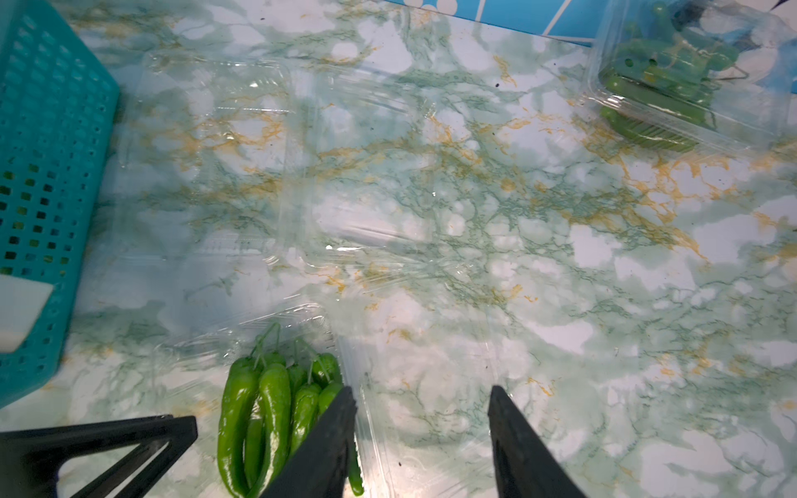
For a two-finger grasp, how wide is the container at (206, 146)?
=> 16.5 cm
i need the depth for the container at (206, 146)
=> 28.6 cm
